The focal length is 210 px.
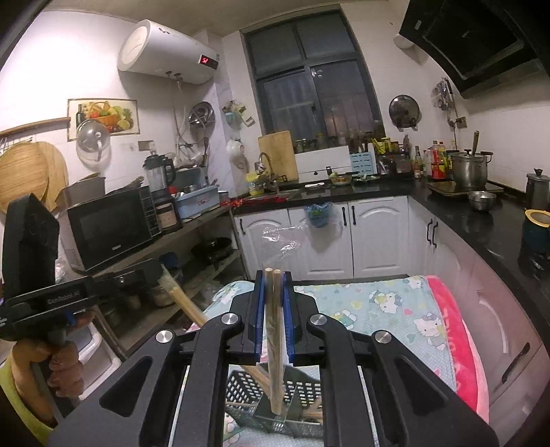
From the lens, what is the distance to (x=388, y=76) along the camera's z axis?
1.30 metres

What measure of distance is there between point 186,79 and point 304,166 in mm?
1344

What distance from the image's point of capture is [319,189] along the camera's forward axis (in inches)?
61.58

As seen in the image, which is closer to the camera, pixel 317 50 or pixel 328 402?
pixel 328 402

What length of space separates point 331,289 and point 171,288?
598 millimetres

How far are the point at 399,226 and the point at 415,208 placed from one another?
21.3 cm

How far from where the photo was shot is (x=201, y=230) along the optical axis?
1.74 meters

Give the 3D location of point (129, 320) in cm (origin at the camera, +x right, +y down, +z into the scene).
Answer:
(-77.4, 50.9, 85.4)

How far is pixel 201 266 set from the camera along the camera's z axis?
1.42 meters

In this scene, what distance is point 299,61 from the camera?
5.375 ft

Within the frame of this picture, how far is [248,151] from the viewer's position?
6.473 feet

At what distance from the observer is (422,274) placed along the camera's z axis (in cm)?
95.0

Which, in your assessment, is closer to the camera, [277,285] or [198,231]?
[277,285]

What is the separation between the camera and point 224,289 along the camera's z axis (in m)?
0.78

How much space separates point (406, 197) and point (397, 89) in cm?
105.2

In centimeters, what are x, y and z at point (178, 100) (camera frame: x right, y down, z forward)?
(-83.0, -109.2, 147.5)

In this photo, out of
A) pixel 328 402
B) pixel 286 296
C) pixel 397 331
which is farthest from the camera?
pixel 397 331

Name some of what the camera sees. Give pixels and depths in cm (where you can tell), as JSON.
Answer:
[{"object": "pink towel", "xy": [457, 344]}, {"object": "microwave", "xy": [110, 227], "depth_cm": 70.2}, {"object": "black perforated basket", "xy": [245, 385], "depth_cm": 30.3}, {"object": "cartoon-cat tablecloth", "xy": [378, 309], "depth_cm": 50.5}, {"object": "clear plastic sleeve", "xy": [280, 240]}]
